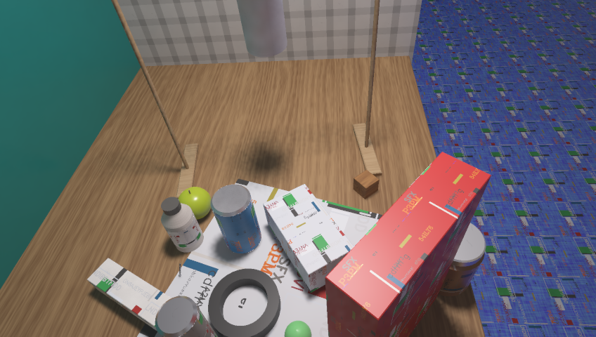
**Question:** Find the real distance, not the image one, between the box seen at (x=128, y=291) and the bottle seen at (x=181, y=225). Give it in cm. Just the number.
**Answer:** 13.0

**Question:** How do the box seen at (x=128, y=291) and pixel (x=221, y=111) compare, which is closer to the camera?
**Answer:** box seen at (x=128, y=291)

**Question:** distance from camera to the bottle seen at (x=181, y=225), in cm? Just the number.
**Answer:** 62.4

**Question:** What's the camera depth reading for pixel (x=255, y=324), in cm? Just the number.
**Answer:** 55.6

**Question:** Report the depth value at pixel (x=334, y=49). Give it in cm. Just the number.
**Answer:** 106.9

